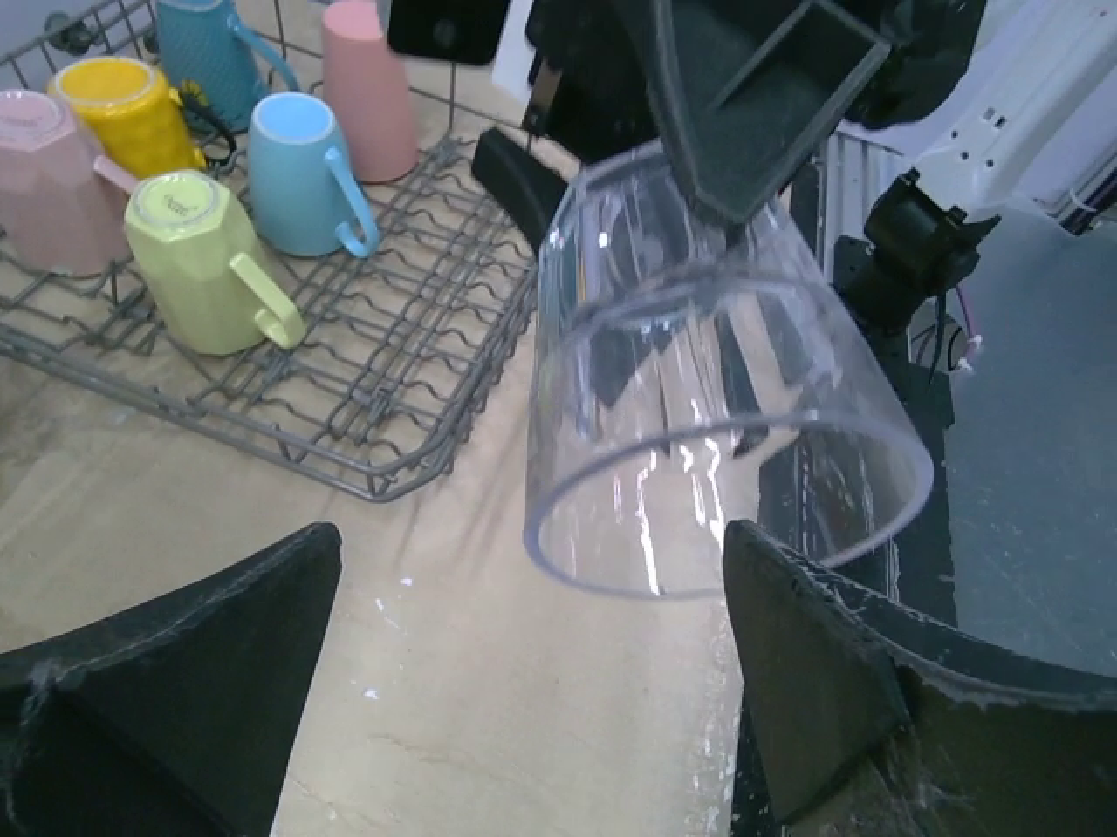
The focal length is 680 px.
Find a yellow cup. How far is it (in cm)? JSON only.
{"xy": [123, 105], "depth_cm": 50.4}
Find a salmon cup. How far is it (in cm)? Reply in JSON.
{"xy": [367, 88], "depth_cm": 56.3}
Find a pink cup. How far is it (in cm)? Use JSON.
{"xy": [44, 175], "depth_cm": 45.1}
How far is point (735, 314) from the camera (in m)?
0.13
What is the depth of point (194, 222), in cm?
41.8
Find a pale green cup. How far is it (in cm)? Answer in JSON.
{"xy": [192, 262], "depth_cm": 42.7}
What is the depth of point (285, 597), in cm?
11.7
